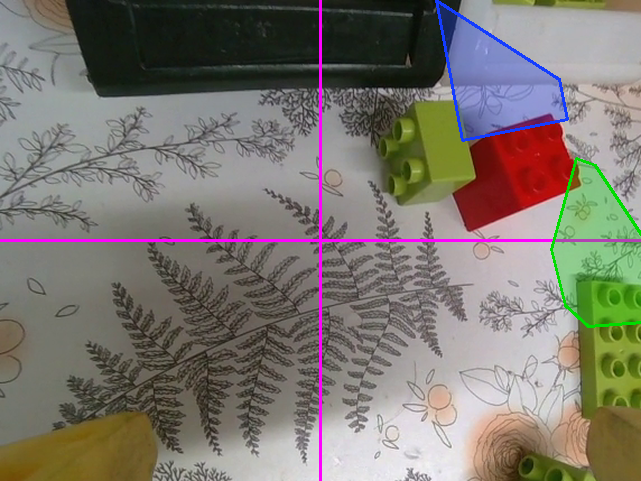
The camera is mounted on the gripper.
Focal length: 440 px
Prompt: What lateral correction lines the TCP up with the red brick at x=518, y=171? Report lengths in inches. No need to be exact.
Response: right by 2 in

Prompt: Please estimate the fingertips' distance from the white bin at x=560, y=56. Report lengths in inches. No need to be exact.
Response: around 7 in

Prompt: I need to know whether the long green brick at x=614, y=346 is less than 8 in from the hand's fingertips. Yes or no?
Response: yes

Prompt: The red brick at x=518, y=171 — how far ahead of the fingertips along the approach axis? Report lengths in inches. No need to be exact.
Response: around 4 in

